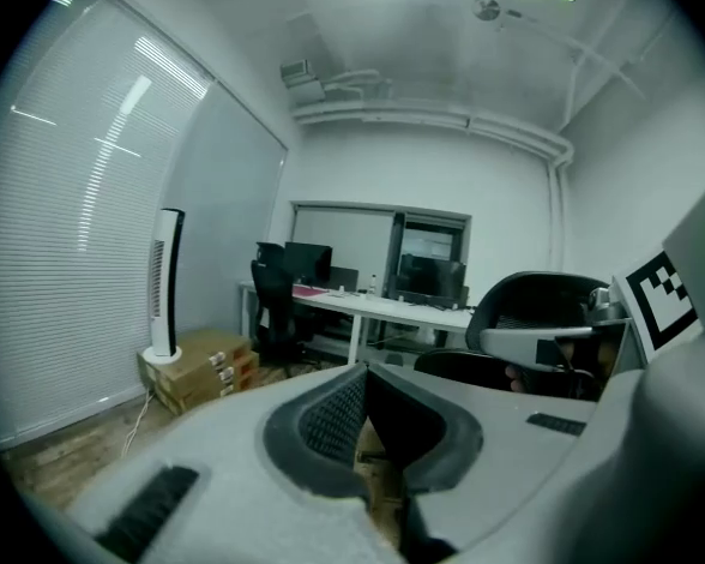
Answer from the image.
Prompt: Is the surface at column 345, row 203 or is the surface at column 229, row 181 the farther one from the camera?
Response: The surface at column 345, row 203.

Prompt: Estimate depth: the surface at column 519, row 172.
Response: 1.44 m.

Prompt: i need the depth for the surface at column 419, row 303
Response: 1.66 m.

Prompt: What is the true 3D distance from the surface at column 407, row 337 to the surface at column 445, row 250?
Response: 1.21 m.

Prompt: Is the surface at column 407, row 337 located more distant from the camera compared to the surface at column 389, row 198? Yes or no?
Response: Yes.

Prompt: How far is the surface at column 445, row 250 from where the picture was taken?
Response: 2.07 m.

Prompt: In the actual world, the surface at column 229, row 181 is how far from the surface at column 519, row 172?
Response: 3.11 m.

